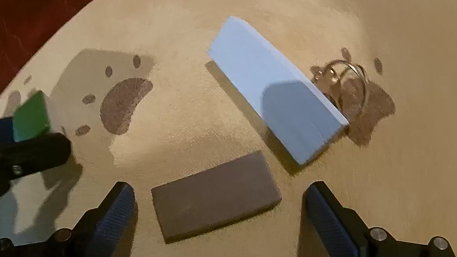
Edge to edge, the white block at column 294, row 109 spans 3.1 cm.
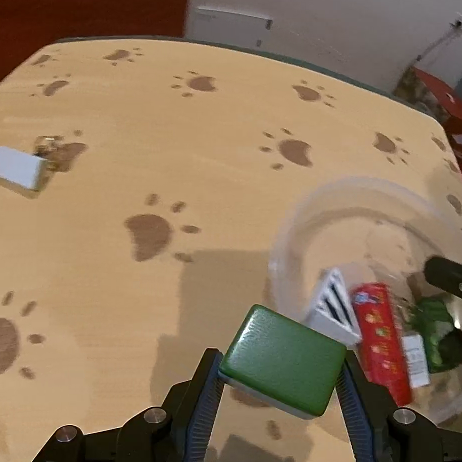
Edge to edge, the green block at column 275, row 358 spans 3.8 cm.
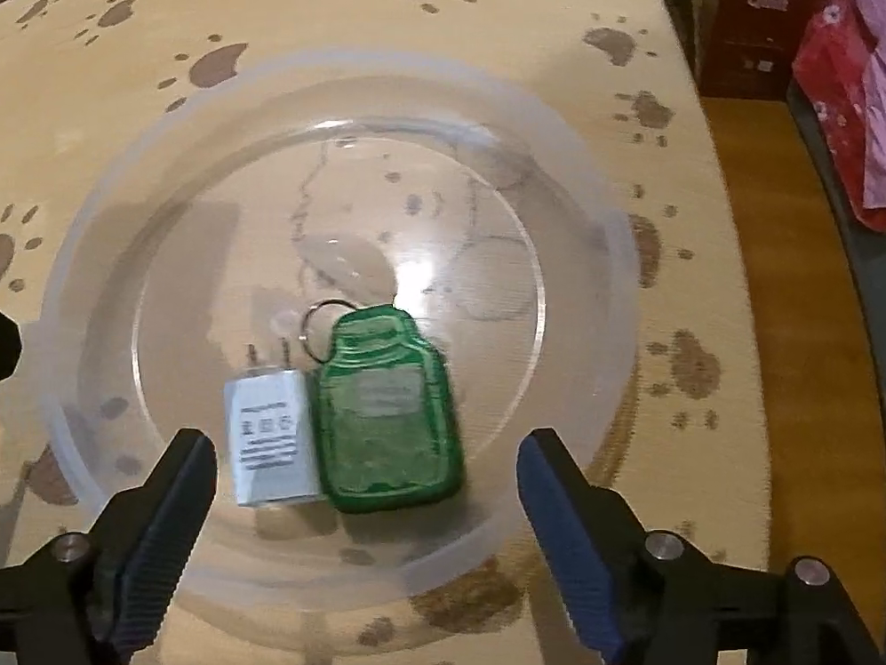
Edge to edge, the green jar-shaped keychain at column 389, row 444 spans 4.2 cm.
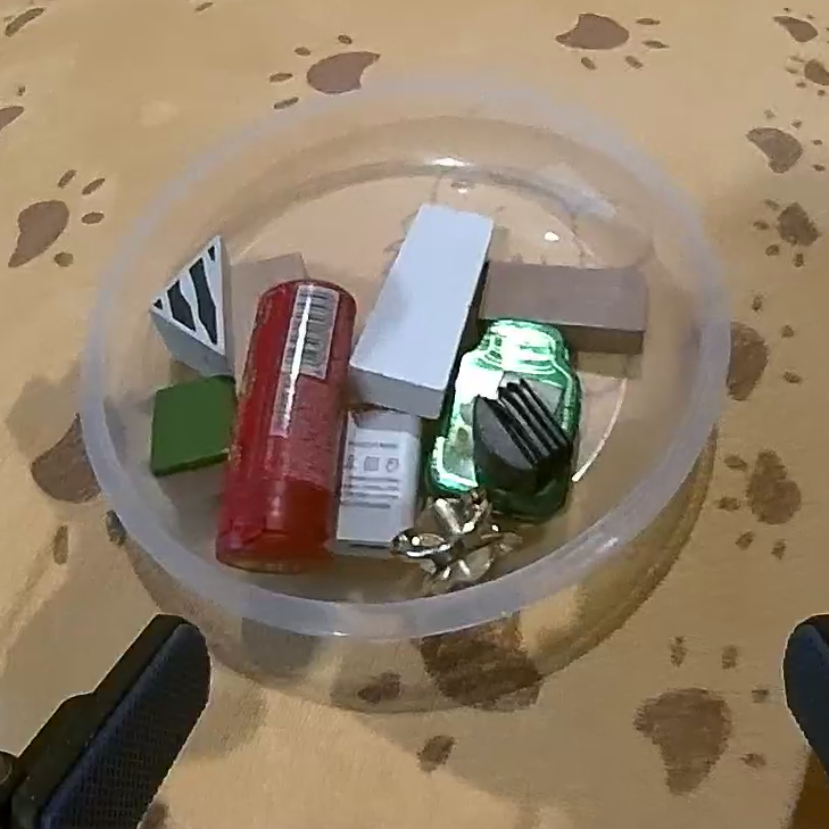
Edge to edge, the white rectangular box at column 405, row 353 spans 3.0 cm.
